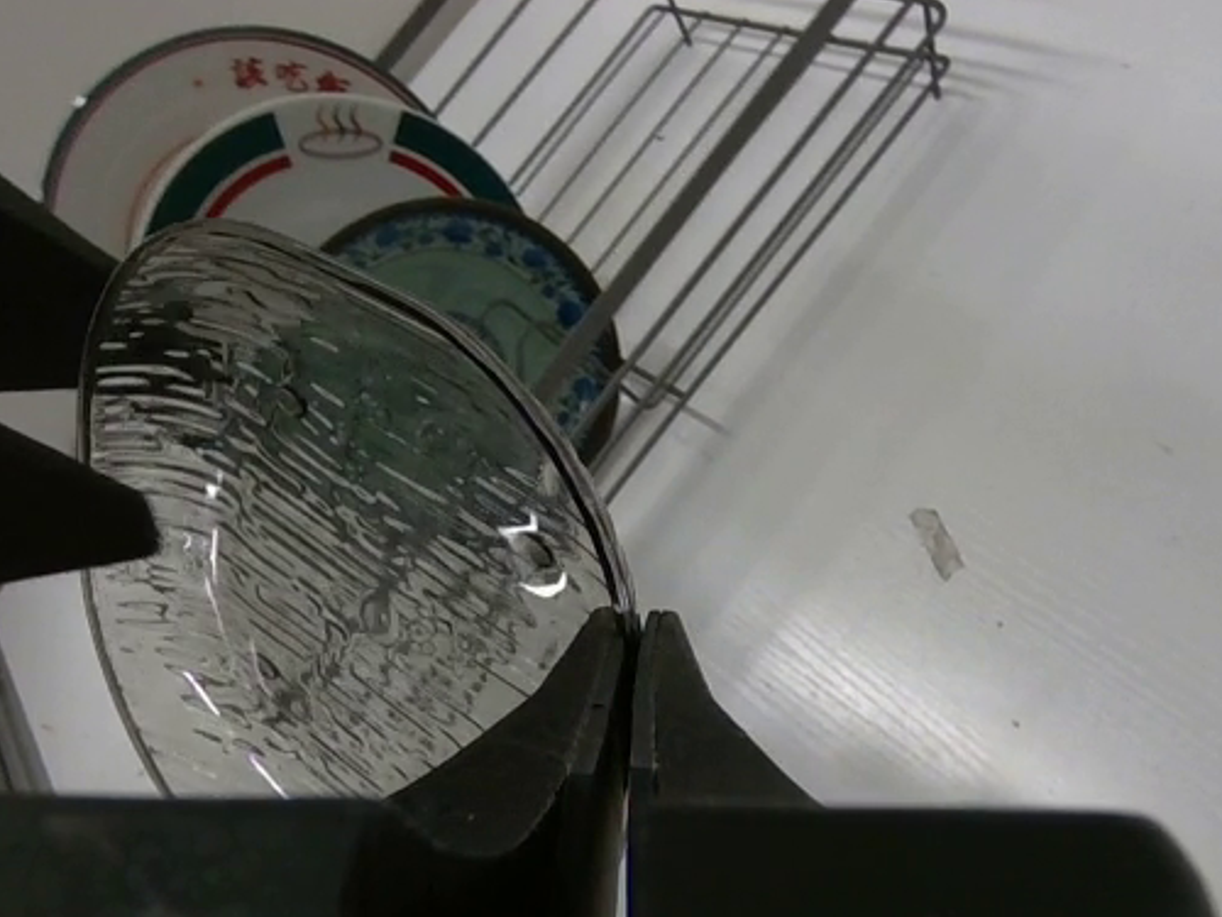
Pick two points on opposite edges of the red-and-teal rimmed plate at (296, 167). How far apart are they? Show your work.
Physical size ≈ 13.2 cm
Opposite edges: (172, 171), (492, 171)
Size in pixels = 492 − 172 = 320 px
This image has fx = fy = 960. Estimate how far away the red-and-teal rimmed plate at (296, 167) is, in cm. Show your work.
Depth = focal length × physical size / size in pixels = 960 × 13.2 / 320 = 39.6 cm
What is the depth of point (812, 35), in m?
0.34
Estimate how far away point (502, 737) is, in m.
0.09
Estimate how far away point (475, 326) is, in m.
0.41
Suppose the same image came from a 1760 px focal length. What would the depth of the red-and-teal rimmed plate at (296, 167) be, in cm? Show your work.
Depth = focal length × physical size / size in pixels = 1760 × 13.2 / 320 = 72.6 cm
